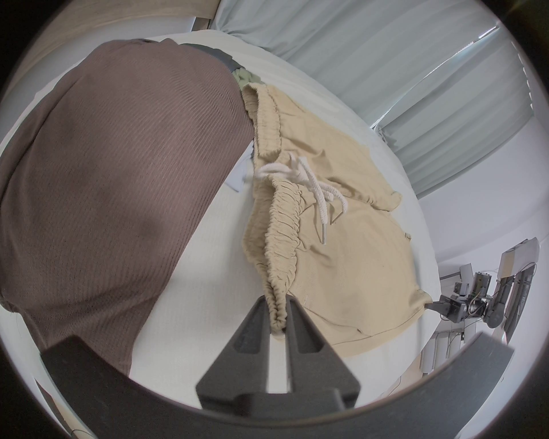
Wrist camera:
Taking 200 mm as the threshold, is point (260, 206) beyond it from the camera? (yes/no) No.
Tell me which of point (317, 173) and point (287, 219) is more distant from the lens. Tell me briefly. The farther one is point (317, 173).
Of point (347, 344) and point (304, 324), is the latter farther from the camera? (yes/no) No.
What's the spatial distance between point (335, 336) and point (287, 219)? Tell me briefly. Somewhere around 132 mm.
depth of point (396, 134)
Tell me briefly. Estimated at 980 mm.
